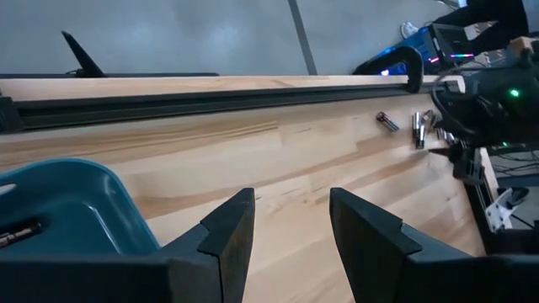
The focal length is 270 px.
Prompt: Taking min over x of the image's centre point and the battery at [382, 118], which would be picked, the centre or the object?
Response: the centre

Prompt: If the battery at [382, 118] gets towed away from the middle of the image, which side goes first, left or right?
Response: right

